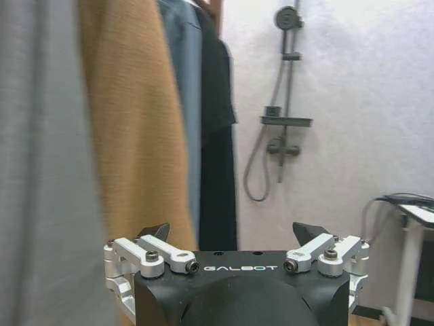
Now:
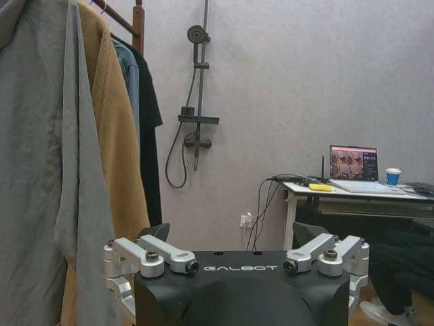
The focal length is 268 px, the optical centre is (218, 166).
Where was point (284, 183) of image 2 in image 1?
[403, 206]
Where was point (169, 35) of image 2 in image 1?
[253, 26]
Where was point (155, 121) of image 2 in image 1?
[225, 114]
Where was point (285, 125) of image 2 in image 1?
[403, 127]
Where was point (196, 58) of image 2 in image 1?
[285, 47]
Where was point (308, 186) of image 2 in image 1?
out of view
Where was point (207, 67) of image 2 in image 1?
[298, 58]
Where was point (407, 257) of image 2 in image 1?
out of view
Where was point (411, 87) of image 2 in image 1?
out of view
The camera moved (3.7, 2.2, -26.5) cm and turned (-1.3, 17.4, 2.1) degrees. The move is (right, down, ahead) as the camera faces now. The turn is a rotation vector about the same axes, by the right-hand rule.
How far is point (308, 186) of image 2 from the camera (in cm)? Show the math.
In image 1: out of view, so can't triangulate
Depth by eye ≈ 158.2 cm
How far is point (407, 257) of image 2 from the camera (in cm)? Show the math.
In image 1: out of view, so can't triangulate
Depth by eye ≈ 122.9 cm
